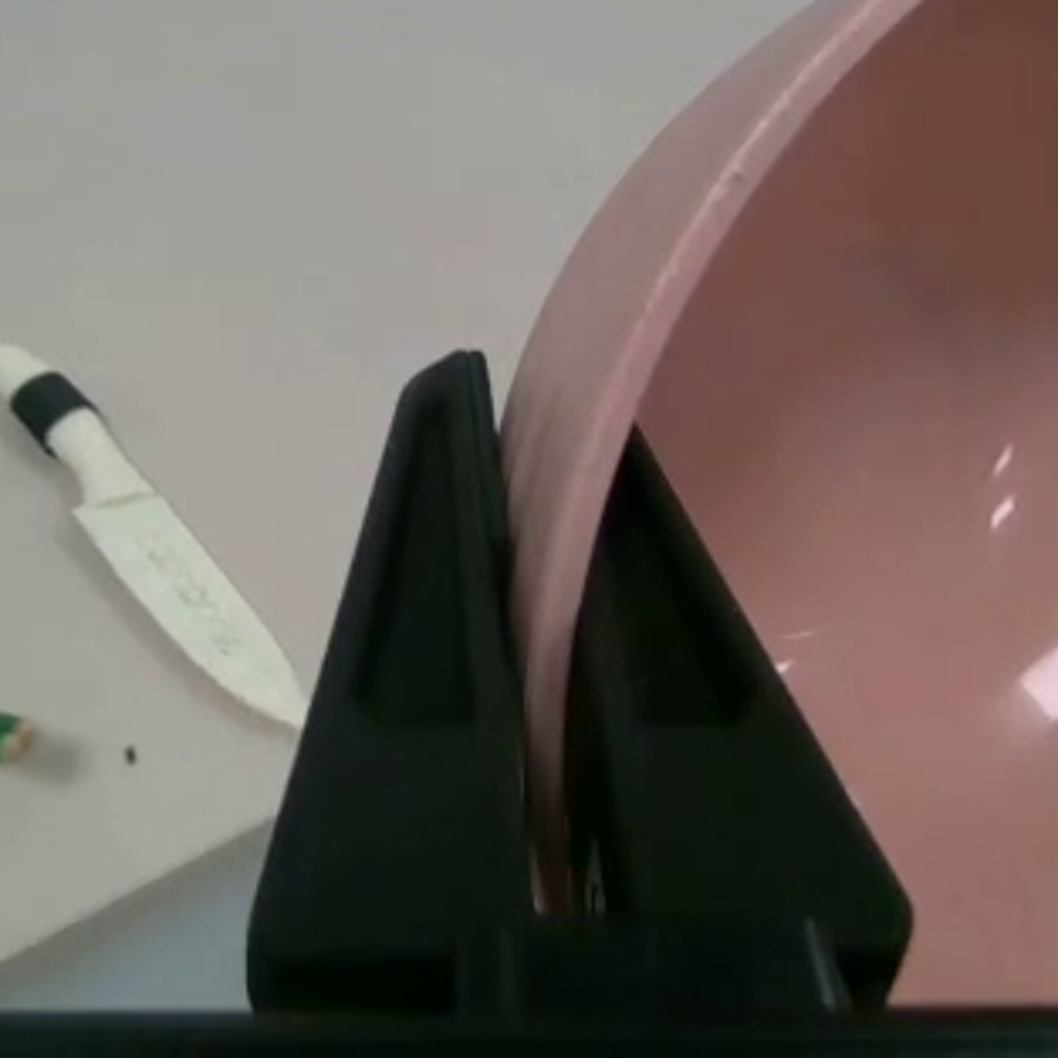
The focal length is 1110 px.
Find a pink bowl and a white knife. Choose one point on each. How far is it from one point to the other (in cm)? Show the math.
Pink bowl: pixel (1032, 302), depth ≈ 14.4 cm
White knife: pixel (160, 562), depth ≈ 36.4 cm
Offset across the image ≈ 17.5 cm
Depth offset = 36.4 − 14.4 = 22.0 cm
Distance = √(offset across the image² + depth offset²) = √(17.5² + 22.0²) = 28.1 cm
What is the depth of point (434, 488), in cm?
10.2
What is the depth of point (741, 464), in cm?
14.1
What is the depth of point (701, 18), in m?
0.724
